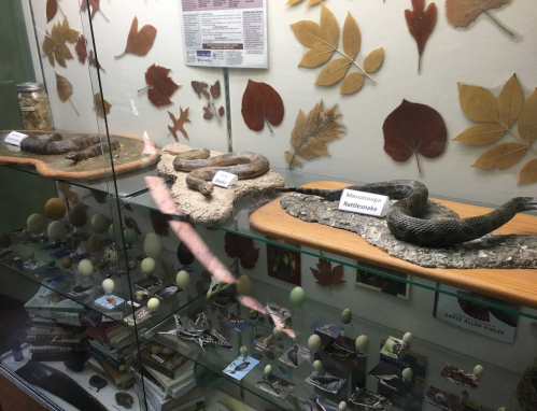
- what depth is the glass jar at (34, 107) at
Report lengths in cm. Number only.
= 190.0
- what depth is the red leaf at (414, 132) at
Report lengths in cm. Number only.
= 141.9
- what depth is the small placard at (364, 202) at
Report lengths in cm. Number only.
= 130.0
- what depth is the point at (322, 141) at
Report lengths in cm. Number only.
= 156.1
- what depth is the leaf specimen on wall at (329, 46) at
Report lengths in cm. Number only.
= 147.5
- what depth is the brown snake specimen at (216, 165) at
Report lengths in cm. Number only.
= 160.9
